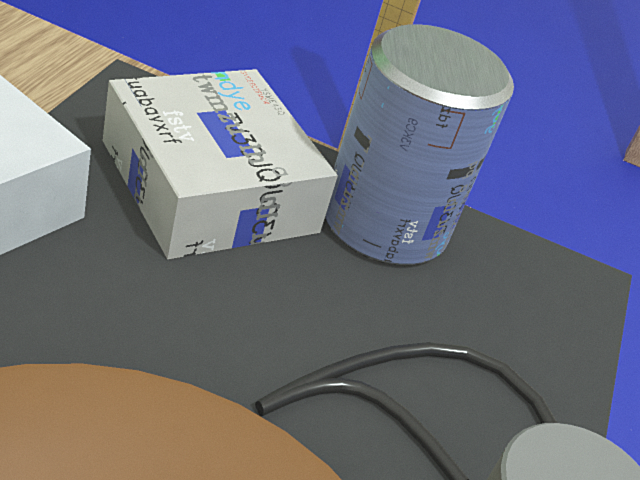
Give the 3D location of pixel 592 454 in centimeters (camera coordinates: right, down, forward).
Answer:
(9.5, 7.5, 32.9)

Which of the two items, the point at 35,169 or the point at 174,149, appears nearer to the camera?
the point at 35,169

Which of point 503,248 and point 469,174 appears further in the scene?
point 503,248

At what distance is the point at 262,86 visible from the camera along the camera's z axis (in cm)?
53.8

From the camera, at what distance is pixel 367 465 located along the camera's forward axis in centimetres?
40.7

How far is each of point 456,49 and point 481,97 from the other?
43 millimetres

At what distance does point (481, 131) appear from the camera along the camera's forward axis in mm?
459

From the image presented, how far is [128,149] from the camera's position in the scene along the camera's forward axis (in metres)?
0.50

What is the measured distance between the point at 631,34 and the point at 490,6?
0.44m

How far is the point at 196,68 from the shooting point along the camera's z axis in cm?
206.1

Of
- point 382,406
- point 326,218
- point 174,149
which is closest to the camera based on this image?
point 382,406

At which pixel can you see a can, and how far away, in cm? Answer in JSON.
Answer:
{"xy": [415, 142], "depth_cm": 45.7}

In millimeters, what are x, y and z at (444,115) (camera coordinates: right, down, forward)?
(59, -59, 445)

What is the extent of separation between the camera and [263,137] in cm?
50.0

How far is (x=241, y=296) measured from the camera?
46.7cm

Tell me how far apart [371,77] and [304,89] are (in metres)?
1.66

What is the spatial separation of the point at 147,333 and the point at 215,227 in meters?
0.07

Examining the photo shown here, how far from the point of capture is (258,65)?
6.993 ft
